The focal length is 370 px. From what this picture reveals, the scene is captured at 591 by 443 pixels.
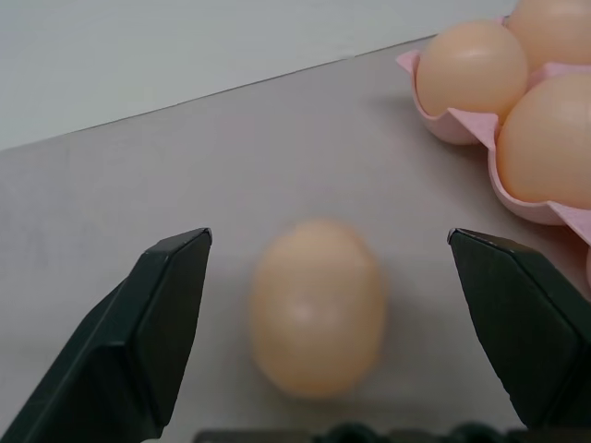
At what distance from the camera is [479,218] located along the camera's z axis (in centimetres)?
13.7

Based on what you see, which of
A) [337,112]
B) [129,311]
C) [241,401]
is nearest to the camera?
[129,311]

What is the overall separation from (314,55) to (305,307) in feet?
0.50

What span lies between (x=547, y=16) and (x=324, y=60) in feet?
0.32

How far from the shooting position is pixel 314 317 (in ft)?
0.29

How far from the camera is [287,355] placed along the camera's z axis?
0.09 meters

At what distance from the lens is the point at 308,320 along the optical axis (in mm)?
89

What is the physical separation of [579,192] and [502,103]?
0.126 ft

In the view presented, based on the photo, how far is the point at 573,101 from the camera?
0.11 metres

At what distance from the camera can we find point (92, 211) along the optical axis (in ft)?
0.46

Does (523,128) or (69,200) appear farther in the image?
(69,200)

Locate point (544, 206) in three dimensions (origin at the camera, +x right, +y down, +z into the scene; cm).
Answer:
(7.6, -0.5, 11.1)

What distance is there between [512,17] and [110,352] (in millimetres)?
186

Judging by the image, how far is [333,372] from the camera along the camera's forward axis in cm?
9.2

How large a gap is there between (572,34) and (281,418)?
0.17 metres

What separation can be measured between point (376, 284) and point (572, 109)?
80 millimetres

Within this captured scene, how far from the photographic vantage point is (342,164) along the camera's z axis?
153 mm

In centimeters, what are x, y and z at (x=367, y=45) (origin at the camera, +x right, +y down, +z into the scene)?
(4.0, -9.7, 19.8)

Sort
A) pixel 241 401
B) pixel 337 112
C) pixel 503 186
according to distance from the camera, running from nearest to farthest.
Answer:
1. pixel 241 401
2. pixel 503 186
3. pixel 337 112

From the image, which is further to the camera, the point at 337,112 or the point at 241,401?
the point at 337,112

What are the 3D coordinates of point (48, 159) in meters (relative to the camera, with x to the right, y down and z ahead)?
(-0.106, -0.027, 0.154)

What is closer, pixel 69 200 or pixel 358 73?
pixel 69 200

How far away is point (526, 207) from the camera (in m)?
0.11
